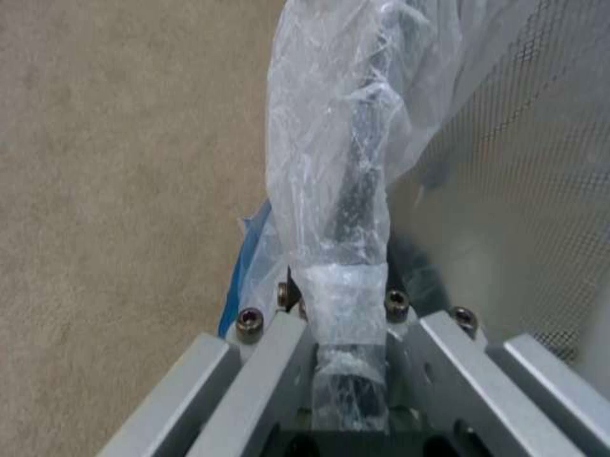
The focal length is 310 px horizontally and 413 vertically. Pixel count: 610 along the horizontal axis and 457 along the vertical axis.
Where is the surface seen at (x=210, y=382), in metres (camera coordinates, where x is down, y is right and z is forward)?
(0.028, -0.024, 0.075)

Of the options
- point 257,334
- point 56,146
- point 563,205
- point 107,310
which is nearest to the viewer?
point 257,334

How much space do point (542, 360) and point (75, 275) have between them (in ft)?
1.708

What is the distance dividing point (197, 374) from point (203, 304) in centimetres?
38.2

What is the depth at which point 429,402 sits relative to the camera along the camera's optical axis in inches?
3.37

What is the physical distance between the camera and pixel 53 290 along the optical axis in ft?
1.370

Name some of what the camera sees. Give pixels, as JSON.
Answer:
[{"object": "crinkly plastic liner", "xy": [330, 191]}]

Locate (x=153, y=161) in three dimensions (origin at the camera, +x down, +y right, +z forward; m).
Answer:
(-0.086, -0.256, 0.509)

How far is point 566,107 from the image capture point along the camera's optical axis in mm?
170

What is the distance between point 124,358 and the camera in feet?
1.300

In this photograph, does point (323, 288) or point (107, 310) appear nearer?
point (323, 288)

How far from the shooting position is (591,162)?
0.172 meters

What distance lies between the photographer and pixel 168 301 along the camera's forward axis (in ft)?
1.406

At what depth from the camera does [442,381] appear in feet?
0.256

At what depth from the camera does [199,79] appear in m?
0.587

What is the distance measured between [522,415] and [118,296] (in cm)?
47.5

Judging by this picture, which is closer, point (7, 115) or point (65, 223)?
point (65, 223)

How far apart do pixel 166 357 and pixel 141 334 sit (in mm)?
44
